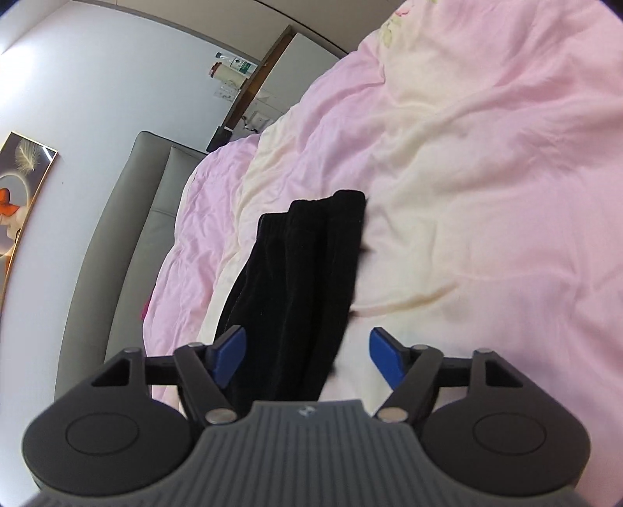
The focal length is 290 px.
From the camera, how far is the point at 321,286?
21.9 cm

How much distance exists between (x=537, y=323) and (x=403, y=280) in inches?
3.40

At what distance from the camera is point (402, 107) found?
0.649 ft

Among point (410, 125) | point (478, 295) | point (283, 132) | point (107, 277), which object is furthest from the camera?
point (107, 277)

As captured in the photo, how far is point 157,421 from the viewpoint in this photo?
51 mm

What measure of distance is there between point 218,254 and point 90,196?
933mm

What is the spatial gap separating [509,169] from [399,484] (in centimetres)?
13.6

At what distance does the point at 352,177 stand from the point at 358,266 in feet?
0.281

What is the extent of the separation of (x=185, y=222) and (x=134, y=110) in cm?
86.9

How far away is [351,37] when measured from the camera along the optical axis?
1116 millimetres

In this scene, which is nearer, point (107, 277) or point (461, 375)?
point (461, 375)

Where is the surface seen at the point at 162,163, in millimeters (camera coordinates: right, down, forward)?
(-616, -415, 1063)

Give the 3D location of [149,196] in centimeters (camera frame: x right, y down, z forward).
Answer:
(-64.5, -26.4, 102.9)

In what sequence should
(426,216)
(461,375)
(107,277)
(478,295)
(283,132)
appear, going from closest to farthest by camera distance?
(461,375) < (478,295) < (426,216) < (283,132) < (107,277)

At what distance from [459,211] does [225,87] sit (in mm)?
1296

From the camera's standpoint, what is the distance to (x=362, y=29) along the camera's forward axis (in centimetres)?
104.8

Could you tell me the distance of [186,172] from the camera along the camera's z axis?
1.073 m

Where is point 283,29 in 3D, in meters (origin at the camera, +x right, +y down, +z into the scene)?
(-0.133, -1.195, 1.135)

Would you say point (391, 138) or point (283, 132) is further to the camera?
point (283, 132)

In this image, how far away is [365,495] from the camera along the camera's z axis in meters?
0.035

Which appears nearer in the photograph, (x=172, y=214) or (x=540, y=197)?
(x=540, y=197)

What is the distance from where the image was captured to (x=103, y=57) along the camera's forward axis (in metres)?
1.003

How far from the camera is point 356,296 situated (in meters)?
0.196
